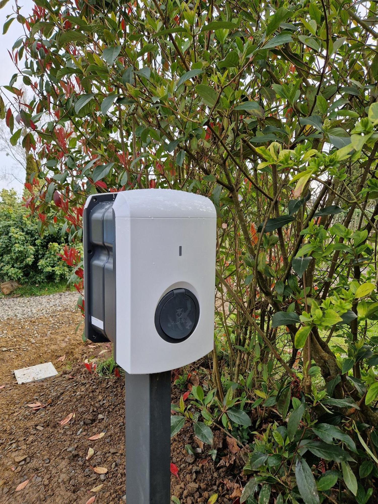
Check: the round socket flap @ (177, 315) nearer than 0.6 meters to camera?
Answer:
nope
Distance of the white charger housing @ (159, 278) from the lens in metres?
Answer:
0.771 meters
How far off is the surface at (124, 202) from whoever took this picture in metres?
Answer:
0.751 meters
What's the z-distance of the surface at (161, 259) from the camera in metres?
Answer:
0.765 meters
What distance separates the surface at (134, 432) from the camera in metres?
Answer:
0.879 meters
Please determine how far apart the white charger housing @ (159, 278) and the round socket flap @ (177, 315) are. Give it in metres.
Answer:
0.090 meters
